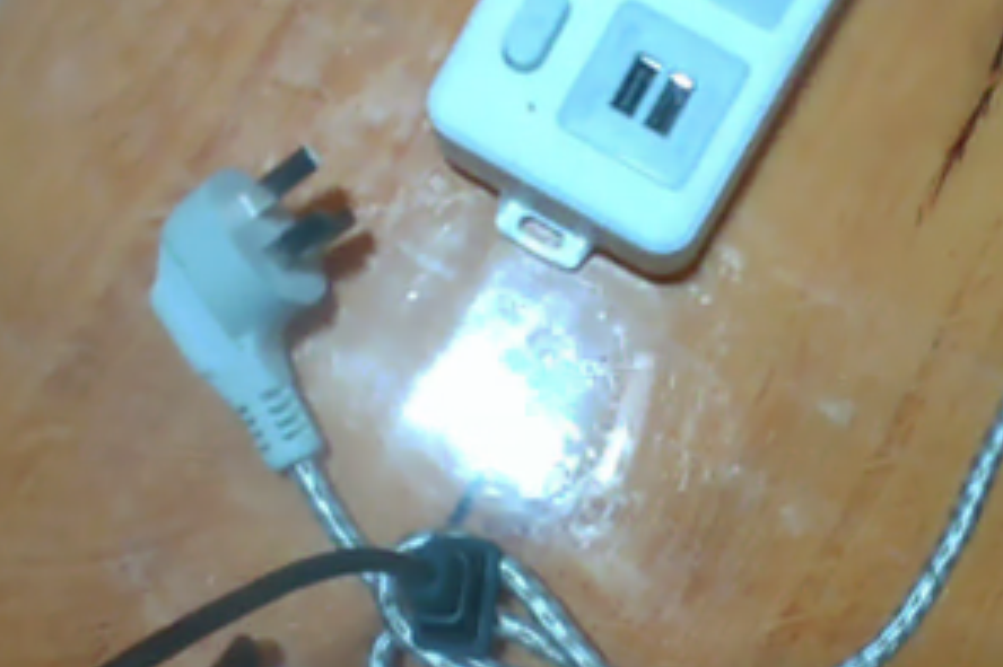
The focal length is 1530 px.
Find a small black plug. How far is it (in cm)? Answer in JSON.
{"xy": [452, 600], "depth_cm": 33.4}
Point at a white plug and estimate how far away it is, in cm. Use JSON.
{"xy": [238, 279], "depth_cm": 34.6}
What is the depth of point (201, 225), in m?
0.345
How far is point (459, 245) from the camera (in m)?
0.378
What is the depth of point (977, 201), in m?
0.375
